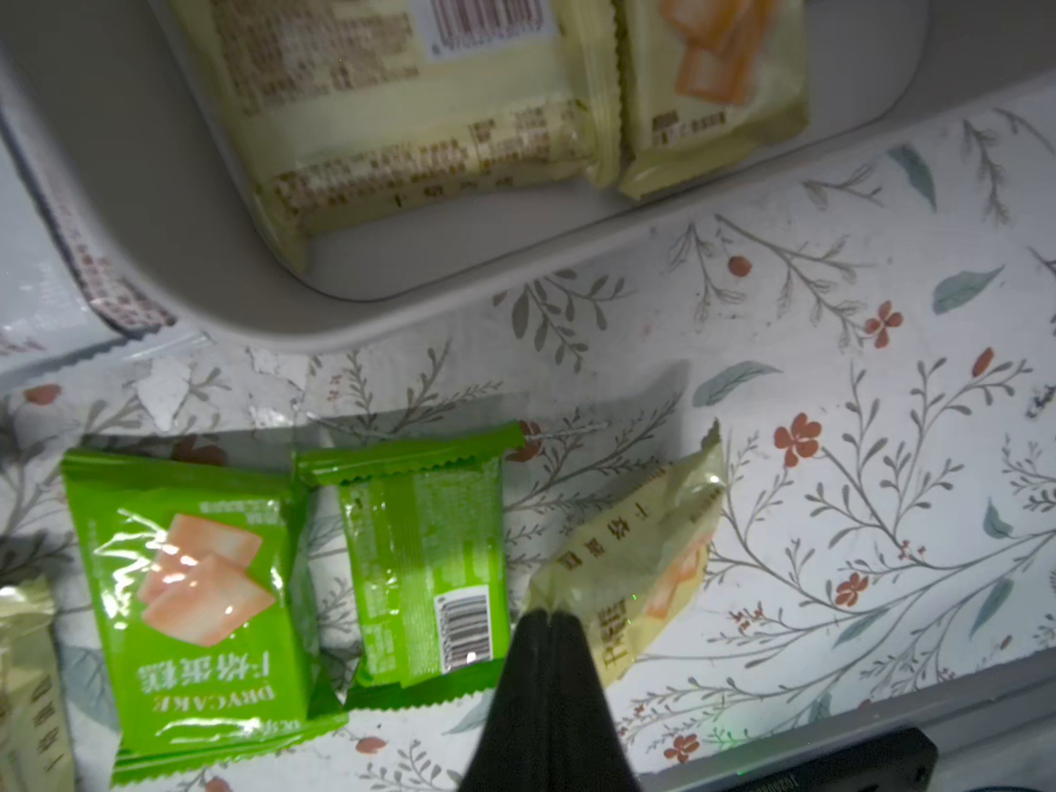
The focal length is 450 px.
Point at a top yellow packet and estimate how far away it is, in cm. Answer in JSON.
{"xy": [392, 99], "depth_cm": 8.4}
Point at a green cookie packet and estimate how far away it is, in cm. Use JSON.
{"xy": [419, 492], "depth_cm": 11.3}
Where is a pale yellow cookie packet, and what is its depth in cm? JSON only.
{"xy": [22, 704], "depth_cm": 10.6}
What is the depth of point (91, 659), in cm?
11.7
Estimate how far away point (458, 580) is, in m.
0.123
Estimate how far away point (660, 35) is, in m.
0.095
